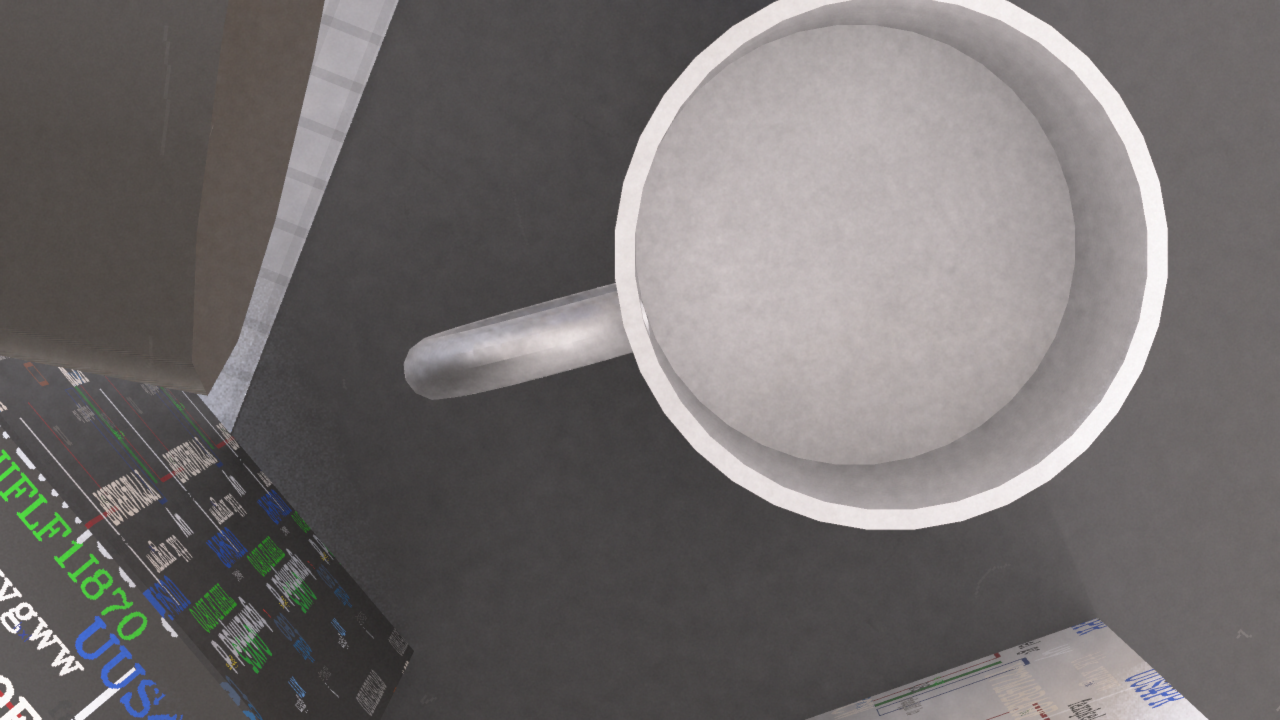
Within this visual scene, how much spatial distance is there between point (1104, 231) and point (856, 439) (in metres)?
0.067

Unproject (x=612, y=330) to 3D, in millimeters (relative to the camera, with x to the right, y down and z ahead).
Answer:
(-4, -5, 572)

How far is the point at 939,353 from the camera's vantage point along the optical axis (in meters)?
0.653

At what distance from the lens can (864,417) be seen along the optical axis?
2.143 ft

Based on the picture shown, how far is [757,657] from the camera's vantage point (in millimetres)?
659

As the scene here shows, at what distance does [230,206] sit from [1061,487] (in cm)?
35.4

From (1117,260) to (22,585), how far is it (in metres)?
0.195

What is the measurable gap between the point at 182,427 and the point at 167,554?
98 mm

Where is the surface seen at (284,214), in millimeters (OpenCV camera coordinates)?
(-62, -25, 655)

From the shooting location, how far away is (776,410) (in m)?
0.653

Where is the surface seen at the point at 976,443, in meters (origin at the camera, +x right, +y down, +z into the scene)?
(0.057, 0.014, 0.631)

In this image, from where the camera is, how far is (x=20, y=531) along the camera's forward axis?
1.593ft

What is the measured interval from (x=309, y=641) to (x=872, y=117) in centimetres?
15.0

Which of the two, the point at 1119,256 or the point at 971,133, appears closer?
the point at 1119,256

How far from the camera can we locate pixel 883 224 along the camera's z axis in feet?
2.138

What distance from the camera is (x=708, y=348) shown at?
2.141ft

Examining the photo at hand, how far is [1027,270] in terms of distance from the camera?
65.2cm

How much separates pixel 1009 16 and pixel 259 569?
0.142 metres

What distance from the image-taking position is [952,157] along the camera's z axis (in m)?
0.651

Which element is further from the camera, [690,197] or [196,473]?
[690,197]
